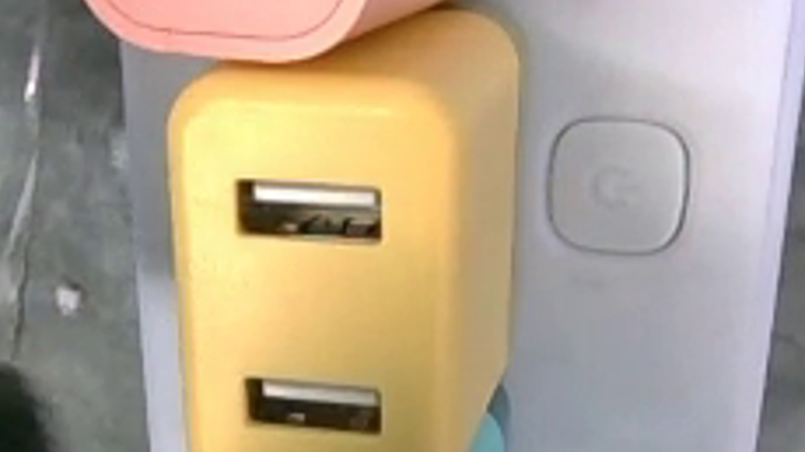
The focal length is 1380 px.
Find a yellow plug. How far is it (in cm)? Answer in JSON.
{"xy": [348, 176], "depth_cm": 11.4}
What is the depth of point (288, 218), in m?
0.117
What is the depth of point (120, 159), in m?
0.200
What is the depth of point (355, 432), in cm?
12.3
